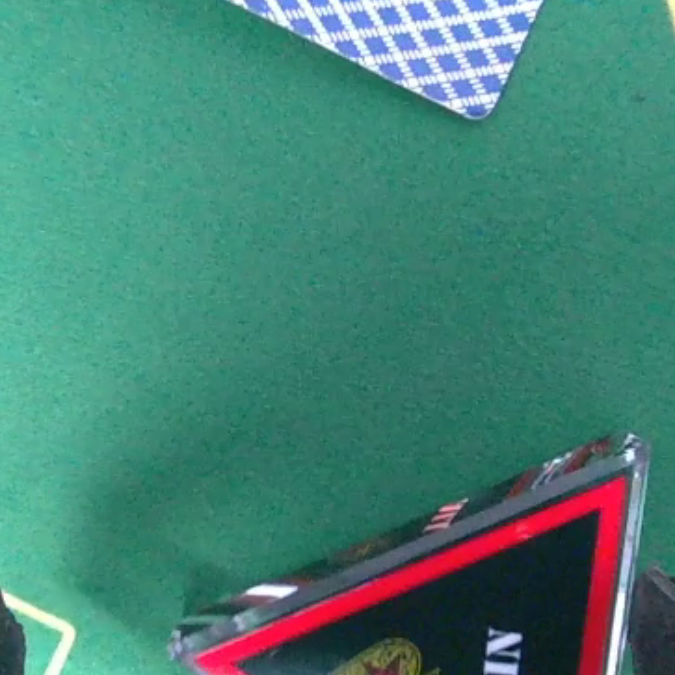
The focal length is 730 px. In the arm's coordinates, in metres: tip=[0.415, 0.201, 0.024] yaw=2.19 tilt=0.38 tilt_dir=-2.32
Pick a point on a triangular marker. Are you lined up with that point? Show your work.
Triangular marker: at (441, 659)
Spot straight below the gripper: (326, 623)
Error right in the picture: about 0.015 m
Error up in the picture: about -0.005 m
Picture right, in the arm's axes = (cos(yaw), sin(yaw)) = (cos(2.19), sin(2.19)) = (-0.580, 0.814)
Picture up, in the arm's axes = (-sin(yaw), cos(yaw)) = (-0.814, -0.580)
Move = error right * picture right + error up * picture up = 0.015 * (-0.580, 0.814) + (-0.005) * (-0.814, -0.580) = (-0.005, 0.015) m
New position = tip + move = (0.415, 0.201) + (-0.005, 0.015) = (0.410, 0.216) m
Distance to move = sqrt((-0.005)^2 + 0.015^2) = 0.016 m
Lined up (within 0.02 m)? 0.016 < 0.02, so yes
